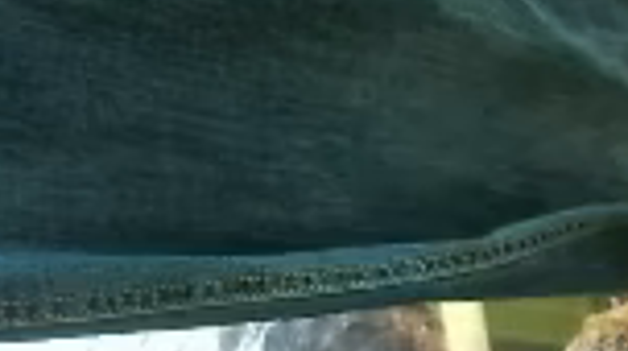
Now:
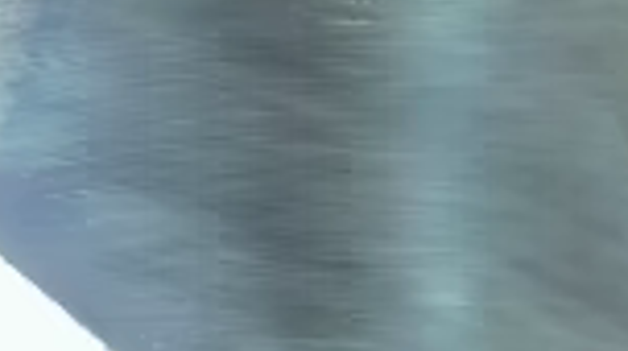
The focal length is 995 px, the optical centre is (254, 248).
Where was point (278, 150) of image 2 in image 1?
out of view
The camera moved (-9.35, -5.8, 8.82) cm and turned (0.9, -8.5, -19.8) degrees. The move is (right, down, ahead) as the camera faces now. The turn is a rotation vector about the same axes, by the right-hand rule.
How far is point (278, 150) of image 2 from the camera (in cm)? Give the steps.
In image 1: out of view, so can't triangulate
Depth by eye ≈ 20.1 cm
